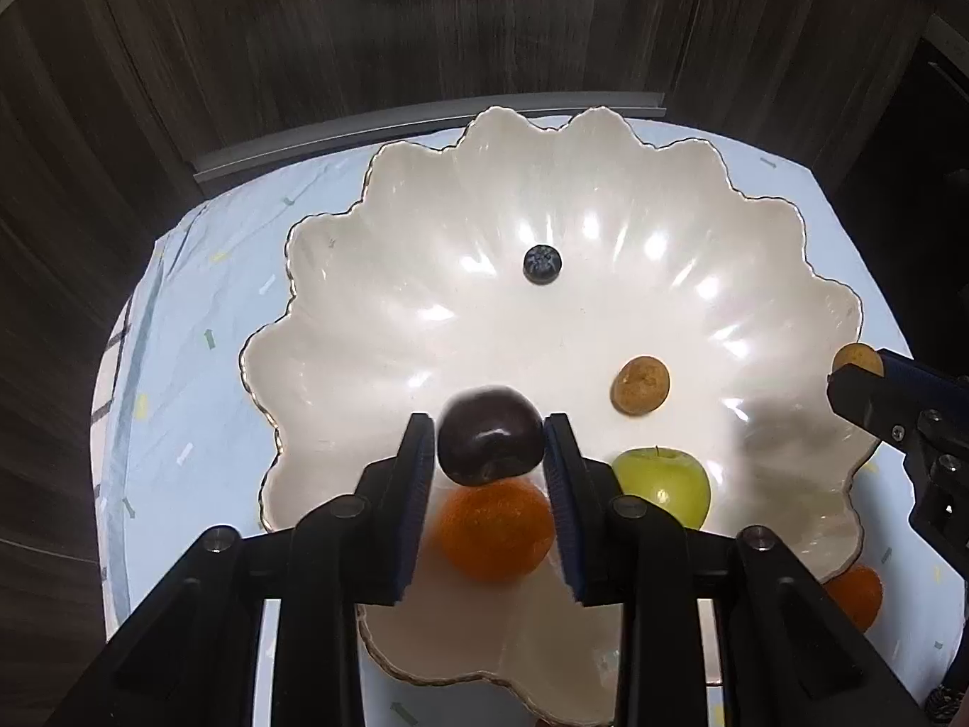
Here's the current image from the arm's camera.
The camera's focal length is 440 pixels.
### Determine if the white scalloped plate at pixel [412, 305] sits right or left of the green apple in the picture.
[a] right
[b] left
b

### Is the dark plum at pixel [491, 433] more than 39 millimetres wide from edge to edge?
[a] No
[b] Yes
a

### To get to the dark plum, which way along the depth axis does the blueberry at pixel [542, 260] move, closer to the camera or farther from it?
[a] closer
[b] farther
a

### For a robot that picked up the green apple, which way would it carry it to reach the dark plum, left or right in the frame?
[a] left
[b] right
a

